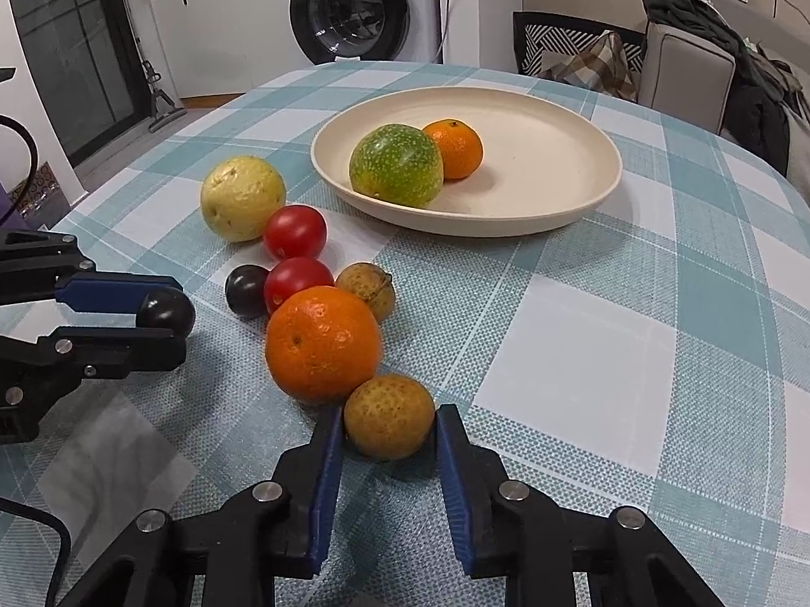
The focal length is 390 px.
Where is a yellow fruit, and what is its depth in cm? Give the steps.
Pixel: (370, 282)
Edge pixels: (347, 267), (394, 307)
Apparent span = sqrt((394 - 347)**2 + (307 - 267)**2) = 62 px
Real span ~ 2.5 cm
Depth = focal length * real span / apparent span = 390 * 2.5 / 62 = 15.7 cm
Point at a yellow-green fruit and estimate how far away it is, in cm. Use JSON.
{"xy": [243, 190], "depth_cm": 17.9}
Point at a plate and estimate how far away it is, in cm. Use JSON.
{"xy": [548, 168], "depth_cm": 23.1}
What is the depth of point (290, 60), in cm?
138.7
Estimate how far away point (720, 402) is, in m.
0.12
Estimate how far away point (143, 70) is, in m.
1.64
